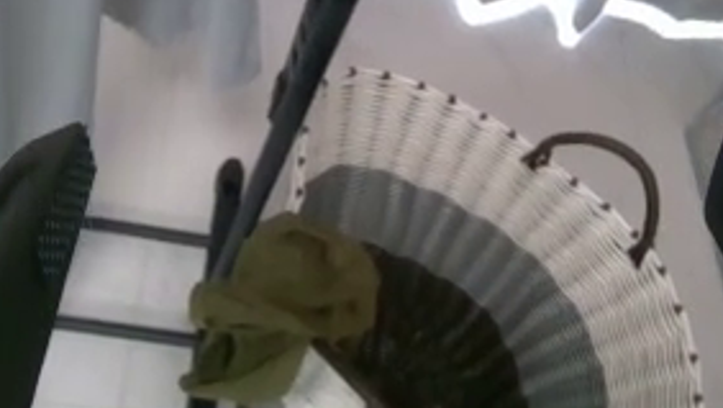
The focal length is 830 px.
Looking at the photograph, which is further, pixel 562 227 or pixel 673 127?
pixel 673 127

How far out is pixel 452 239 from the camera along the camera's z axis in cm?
96.6

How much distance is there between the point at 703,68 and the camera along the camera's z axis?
1.568 metres

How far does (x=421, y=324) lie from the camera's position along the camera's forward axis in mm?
1075

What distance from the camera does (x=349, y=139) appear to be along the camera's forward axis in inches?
35.20

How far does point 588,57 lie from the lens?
4.920ft

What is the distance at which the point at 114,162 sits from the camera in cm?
116.2

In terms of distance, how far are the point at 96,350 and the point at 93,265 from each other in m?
0.114

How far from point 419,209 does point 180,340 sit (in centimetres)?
36.9

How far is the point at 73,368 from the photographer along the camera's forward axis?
1.028 metres

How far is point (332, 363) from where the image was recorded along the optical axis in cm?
63.1

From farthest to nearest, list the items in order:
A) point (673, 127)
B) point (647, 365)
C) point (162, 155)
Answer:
point (673, 127) > point (162, 155) > point (647, 365)

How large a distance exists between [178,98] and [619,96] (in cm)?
77.5

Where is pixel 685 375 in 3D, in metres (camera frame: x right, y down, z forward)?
(0.291, 0.154, 0.758)

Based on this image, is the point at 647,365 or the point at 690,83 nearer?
the point at 647,365

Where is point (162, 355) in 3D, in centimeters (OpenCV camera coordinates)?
(-25.7, 19.3, 106.7)

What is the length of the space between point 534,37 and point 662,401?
857 mm

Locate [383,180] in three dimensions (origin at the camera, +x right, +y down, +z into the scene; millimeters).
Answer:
(23, -27, 931)

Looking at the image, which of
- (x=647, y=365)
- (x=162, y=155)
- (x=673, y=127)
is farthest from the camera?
(x=673, y=127)

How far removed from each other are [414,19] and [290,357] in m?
0.918

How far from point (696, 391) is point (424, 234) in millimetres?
347

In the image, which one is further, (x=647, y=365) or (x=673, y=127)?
(x=673, y=127)

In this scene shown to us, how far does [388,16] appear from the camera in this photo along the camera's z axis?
4.635 ft
